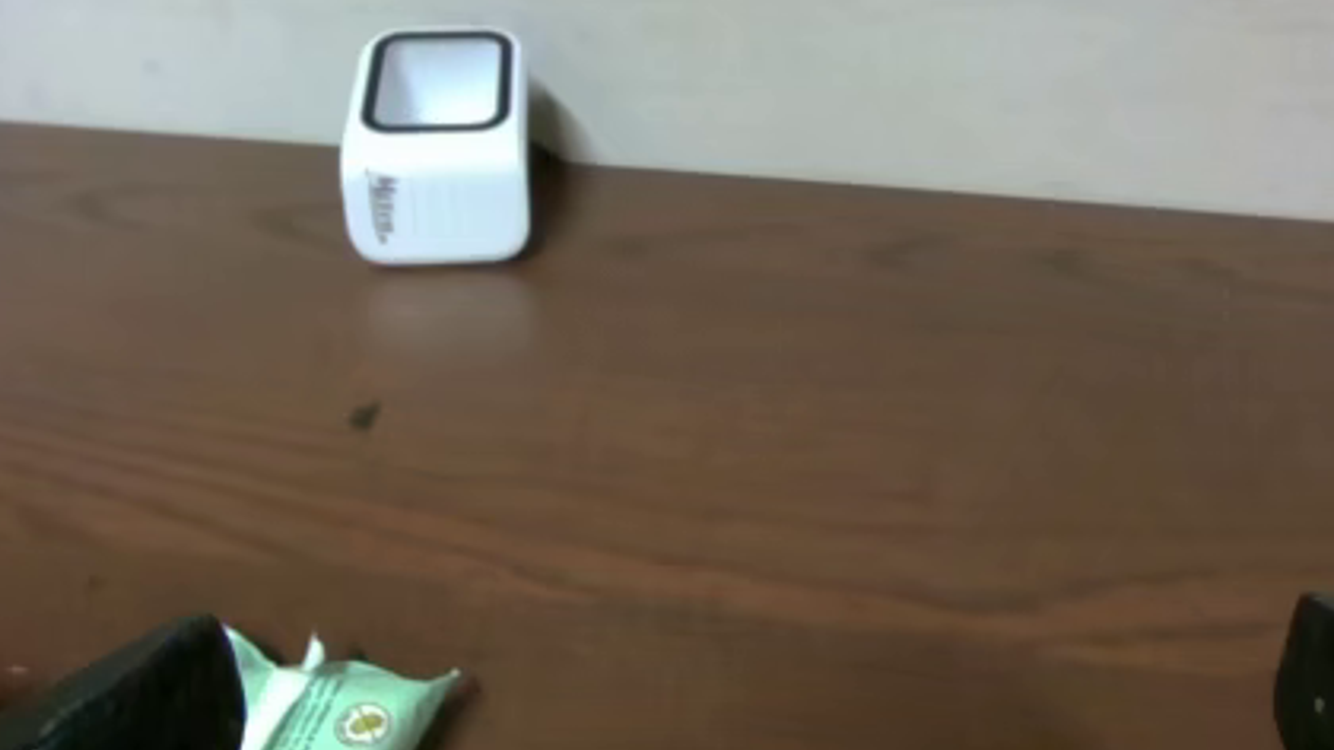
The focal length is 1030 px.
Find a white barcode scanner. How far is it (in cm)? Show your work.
Location: (436, 144)
Endpoints: (341, 146), (525, 146)
Size in pixels = 525 - 341 = 184 px
True size: about 8.7 cm
Distance from the camera = focal length * true size / size in pixels = 1030 * 8.7 / 184 = 48.7 cm
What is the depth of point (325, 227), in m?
0.551
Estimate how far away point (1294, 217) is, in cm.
59.2
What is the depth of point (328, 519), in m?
0.355
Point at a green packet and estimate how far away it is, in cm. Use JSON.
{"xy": [338, 716], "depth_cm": 25.5}
